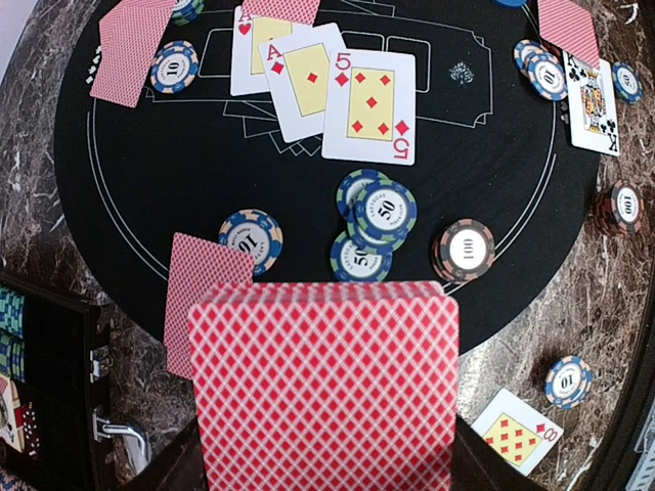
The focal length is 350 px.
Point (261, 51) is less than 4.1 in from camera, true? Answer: No
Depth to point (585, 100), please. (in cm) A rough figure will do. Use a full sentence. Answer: The distance from the camera to point (585, 100) is 21 cm.
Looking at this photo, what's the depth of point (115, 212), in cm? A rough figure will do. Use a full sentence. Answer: Relative to the camera, point (115, 212) sits at a depth of 24 cm.
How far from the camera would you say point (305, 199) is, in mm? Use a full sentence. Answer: Relative to the camera, point (305, 199) sits at a depth of 233 mm.
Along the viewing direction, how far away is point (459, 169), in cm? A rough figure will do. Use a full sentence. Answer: Looking through the camera, point (459, 169) is about 23 cm away.
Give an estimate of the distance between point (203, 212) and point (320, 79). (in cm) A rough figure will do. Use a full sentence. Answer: Taking depth into account, point (203, 212) and point (320, 79) are 13 cm apart.
